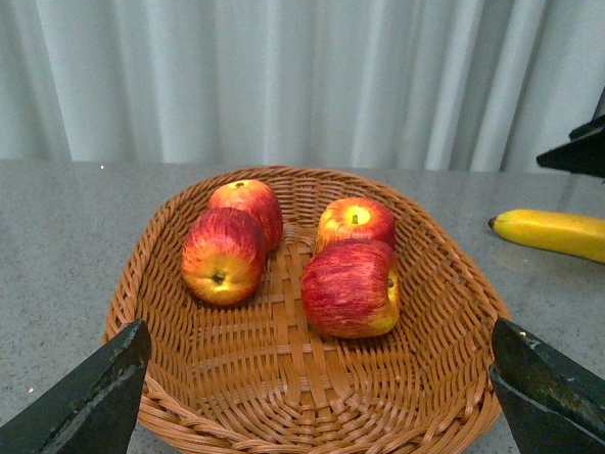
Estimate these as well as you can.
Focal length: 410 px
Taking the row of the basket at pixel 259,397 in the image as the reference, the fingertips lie above it.
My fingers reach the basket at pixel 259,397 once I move 0.8 in to the left, 5.4 in down and 3.5 in forward.
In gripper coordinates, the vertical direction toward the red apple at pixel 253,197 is down.
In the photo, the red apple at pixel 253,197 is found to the left of the gripper.
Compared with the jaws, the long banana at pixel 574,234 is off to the right.
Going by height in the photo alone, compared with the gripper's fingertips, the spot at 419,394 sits lower.
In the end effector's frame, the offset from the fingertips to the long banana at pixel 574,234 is 11.6 in to the right, 5.2 in down and 11.1 in forward.
